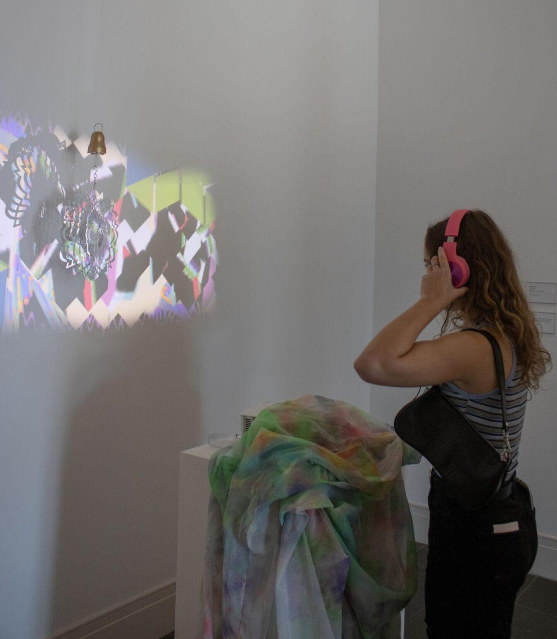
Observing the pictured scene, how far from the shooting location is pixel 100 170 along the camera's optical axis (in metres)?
2.31

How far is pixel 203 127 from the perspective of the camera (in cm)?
275

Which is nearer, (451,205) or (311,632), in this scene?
(311,632)

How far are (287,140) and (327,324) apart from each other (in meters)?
1.02

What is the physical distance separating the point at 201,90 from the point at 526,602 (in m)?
2.76

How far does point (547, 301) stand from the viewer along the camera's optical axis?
324 cm

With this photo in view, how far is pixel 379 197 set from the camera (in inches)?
152

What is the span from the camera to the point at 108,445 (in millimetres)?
2426

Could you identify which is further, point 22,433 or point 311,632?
point 22,433

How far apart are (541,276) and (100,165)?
2239 millimetres

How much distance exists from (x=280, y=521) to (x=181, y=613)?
28.3 inches

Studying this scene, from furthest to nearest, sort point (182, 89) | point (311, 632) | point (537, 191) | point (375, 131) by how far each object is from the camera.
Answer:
1. point (375, 131)
2. point (537, 191)
3. point (182, 89)
4. point (311, 632)

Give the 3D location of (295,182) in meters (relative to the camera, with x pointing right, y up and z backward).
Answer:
(0.09, 0.71, -3.29)

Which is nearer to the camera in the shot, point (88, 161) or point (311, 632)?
point (311, 632)

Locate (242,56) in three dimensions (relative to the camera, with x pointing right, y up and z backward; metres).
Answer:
(-0.17, 1.22, -2.92)

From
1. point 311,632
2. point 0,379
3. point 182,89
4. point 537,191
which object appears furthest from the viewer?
point 537,191

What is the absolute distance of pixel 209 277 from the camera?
9.19 feet

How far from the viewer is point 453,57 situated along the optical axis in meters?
3.55

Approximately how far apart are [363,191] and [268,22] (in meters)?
1.13

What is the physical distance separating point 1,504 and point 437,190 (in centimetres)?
275

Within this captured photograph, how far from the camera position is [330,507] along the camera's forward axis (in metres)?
1.62

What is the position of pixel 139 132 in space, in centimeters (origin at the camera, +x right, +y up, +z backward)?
(-54, 73, -246)

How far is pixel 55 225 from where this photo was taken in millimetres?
2164
